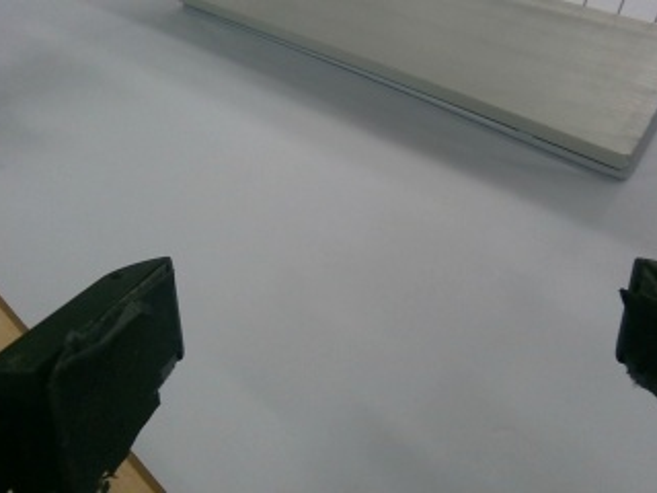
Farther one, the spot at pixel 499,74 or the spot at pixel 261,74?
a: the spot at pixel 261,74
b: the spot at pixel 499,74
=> a
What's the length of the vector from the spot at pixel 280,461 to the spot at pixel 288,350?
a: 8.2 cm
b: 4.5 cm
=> b
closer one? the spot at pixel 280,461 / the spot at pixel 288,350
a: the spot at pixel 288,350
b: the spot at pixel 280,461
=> b
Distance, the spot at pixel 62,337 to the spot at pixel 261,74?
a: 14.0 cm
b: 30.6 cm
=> b
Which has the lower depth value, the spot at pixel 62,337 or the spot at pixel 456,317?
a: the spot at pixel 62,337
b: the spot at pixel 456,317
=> a
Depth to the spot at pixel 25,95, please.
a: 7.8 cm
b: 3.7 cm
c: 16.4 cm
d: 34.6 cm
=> d
